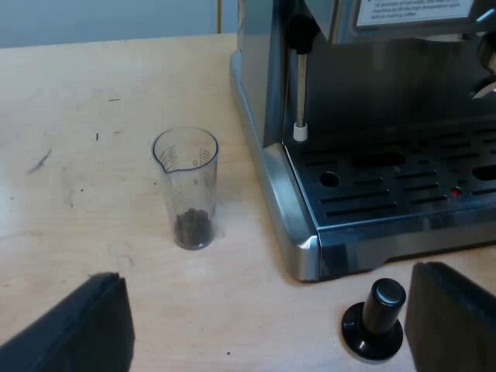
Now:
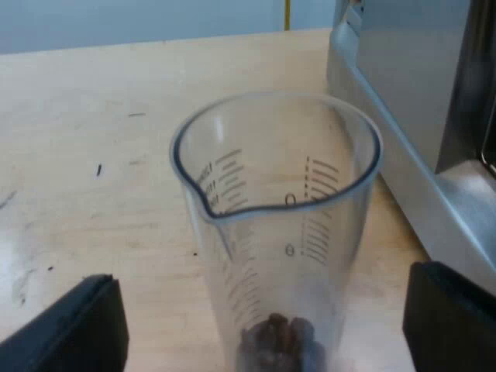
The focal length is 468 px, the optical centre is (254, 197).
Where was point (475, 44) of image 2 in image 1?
[271, 99]
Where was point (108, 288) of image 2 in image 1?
on the gripper
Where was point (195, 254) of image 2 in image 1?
[155, 183]
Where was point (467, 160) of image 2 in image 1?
[276, 142]
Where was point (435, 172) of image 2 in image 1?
[262, 147]
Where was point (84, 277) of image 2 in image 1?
[99, 194]
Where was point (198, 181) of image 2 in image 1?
[160, 158]
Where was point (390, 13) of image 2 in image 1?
[250, 67]
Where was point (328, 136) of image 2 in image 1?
[205, 142]
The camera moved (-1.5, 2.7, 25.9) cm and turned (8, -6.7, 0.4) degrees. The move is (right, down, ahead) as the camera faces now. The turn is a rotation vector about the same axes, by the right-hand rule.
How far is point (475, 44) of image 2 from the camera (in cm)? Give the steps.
Match in image 1: (271, 99)
Lens distortion: small
Without the rotation = (271, 99) rotated by (-8, 6.7, -0.4) degrees = (325, 165)
Disparity in x = 325 − 475 = -150 px
Pixels from centre = 325 − 254 = 71 px
Depth = (focal length × move right − pixels from centre × move ahead) ÷ disparity = (468 × (-1.5) − 71 × 25.9) ÷ (-150) = (-702 − 1838.9) ÷ (-150) = -2540.9 ÷ (-150) = 16.9 cm
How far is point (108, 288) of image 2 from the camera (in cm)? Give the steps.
Match in image 1: it moves with the camera, so can't triangulate
Depth by eye ≈ 10.7 cm
